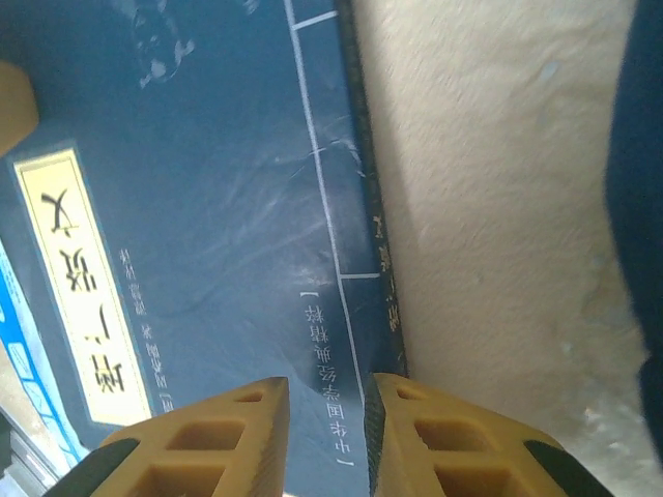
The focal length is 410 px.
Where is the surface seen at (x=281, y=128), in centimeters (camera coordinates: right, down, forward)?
(-1.1, -2.4, 8.2)

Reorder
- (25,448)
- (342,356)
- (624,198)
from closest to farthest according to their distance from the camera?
(624,198)
(342,356)
(25,448)

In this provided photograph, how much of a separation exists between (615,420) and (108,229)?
5.10 inches

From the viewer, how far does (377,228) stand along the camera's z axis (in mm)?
80

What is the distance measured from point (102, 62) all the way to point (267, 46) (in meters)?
0.05

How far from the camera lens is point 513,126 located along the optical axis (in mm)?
66

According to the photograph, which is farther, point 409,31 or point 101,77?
point 101,77

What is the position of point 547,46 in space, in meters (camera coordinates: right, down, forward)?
(0.033, -0.031, 0.061)

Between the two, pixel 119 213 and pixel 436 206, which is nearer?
pixel 436 206

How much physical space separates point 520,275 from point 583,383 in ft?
0.08

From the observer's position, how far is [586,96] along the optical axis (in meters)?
0.06

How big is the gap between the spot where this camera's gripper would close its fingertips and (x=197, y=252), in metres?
0.05

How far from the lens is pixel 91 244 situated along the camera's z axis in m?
0.12

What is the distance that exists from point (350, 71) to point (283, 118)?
0.053ft

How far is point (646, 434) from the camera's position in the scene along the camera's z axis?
0.236 ft

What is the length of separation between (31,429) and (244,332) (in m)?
0.21

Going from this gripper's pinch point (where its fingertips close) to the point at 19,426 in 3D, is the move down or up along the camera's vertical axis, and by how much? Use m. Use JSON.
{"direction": "down", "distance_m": 0.071}

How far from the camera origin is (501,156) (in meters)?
0.07

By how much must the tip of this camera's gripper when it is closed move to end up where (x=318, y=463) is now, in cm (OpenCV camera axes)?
(-0.5, 1.9, 0.7)

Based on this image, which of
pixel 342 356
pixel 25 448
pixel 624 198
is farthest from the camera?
pixel 25 448

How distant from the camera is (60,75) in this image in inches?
4.14

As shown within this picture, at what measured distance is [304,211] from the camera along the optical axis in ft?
0.28

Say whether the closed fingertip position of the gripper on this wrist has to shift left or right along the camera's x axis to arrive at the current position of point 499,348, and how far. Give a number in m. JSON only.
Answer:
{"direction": "right", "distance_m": 0.032}

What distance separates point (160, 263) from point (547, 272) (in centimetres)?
9.3

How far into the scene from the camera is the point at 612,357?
7.1cm

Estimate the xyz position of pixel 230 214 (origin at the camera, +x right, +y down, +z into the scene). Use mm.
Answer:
(-24, -7, 93)

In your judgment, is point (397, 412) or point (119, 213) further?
point (119, 213)
